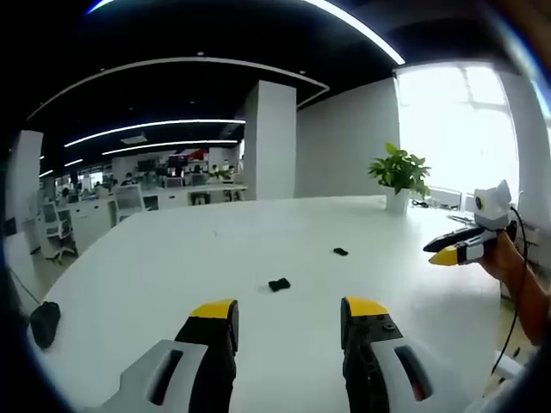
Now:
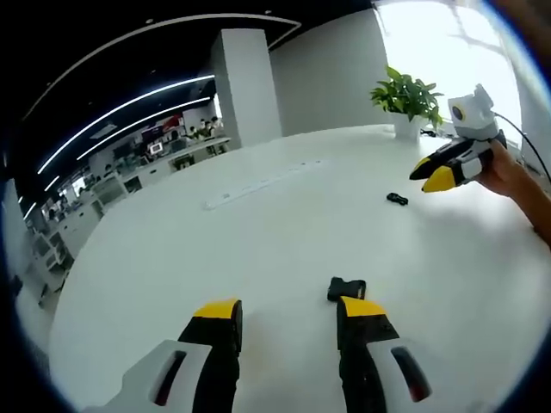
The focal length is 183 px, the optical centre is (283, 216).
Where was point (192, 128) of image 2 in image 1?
[214, 166]
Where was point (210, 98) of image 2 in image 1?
[237, 142]
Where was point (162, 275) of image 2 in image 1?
[184, 264]
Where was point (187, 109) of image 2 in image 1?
[214, 147]
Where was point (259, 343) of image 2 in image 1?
[230, 297]
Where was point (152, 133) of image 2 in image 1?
[177, 160]
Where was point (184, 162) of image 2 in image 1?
[201, 197]
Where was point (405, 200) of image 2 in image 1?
[347, 253]
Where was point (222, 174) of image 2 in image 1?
[233, 218]
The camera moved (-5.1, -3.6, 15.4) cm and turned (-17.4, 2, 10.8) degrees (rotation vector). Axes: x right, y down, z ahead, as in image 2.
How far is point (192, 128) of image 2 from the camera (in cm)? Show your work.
In image 1: (214, 166)
Lens distortion: too large to triangulate
Estimated depth ≈ 419.4 cm
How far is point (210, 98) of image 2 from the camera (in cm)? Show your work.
In image 1: (237, 142)
Lens distortion: too large to triangulate
Estimated depth ≈ 403.5 cm
